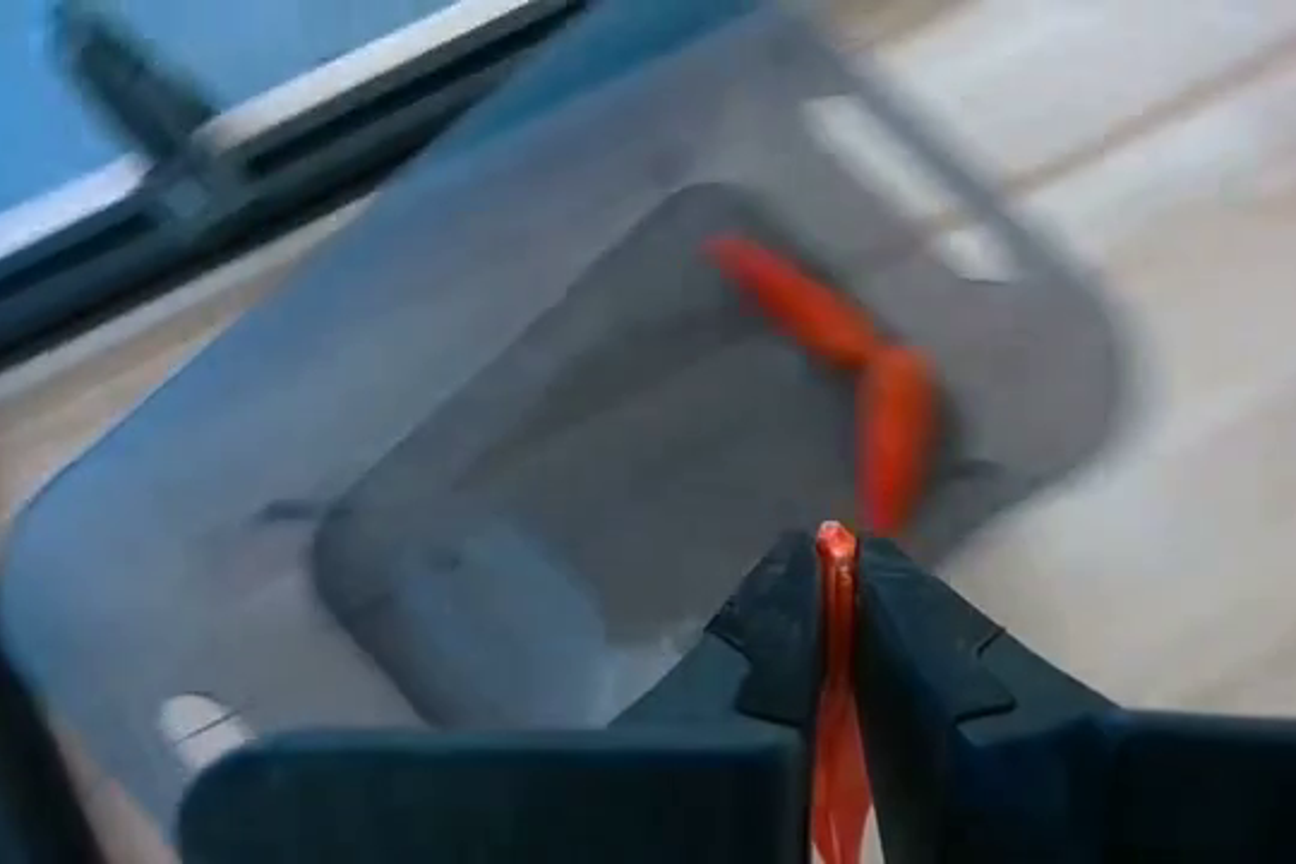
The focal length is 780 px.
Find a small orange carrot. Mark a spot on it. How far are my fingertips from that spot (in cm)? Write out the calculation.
Where the fingertips would meet: at (835, 574), depth: about 11.0 cm
Small orange carrot: at (819, 320), depth: about 22.9 cm
Forward = object depth - fingertip depth = 22.9 - 11.0 = 11.9 cm
Right of the fingertips: about 0.6 cm
Down from the fingertips: about -5.4 cm
Straight-line distance = sqrt(forward^2 + right^2 + down^2) = sqrt(11.9^2 + 0.6^2 + (-5.4)^2) = 13.1 cm
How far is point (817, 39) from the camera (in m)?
0.245
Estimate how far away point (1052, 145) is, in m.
0.241
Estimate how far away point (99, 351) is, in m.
0.234
